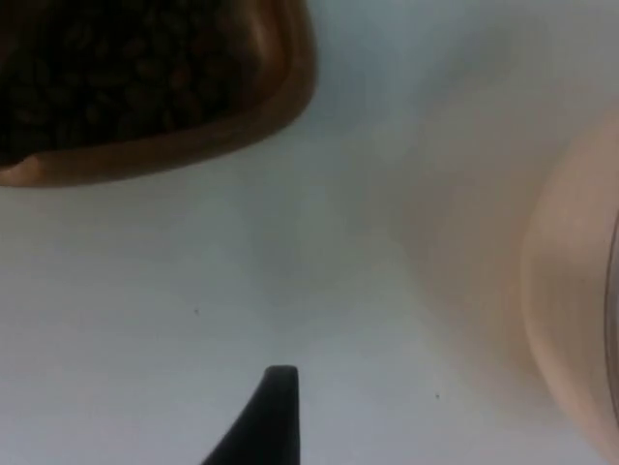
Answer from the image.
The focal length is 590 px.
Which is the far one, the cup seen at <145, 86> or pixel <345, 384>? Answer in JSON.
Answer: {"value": "pixel <345, 384>"}
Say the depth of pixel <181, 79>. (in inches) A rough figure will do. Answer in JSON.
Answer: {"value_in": 6}
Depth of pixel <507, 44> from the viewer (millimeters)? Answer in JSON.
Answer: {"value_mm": 199}
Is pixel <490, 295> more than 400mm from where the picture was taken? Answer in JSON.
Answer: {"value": false}
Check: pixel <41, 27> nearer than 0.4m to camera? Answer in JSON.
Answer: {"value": true}
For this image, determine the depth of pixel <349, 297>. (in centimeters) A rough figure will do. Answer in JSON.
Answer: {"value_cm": 19}
